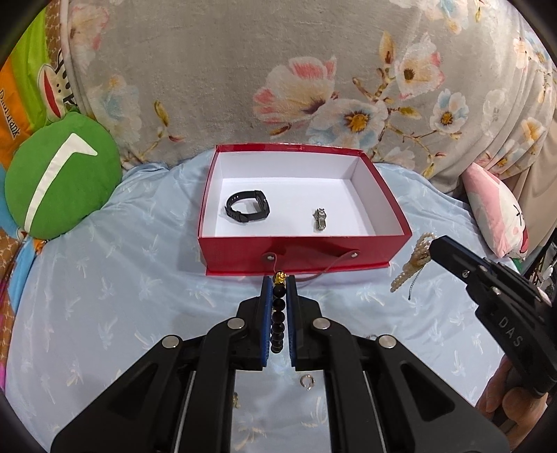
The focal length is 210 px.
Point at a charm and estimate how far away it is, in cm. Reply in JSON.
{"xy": [320, 216], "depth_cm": 40.9}
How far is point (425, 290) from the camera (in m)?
0.33
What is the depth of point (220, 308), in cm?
28.0
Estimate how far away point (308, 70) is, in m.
0.36
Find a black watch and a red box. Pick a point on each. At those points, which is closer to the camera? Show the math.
Black watch: at (238, 216), depth ~ 37.8 cm
Red box: at (298, 178), depth ~ 49.5 cm
Depths: 37.8 < 49.5
Answer: black watch
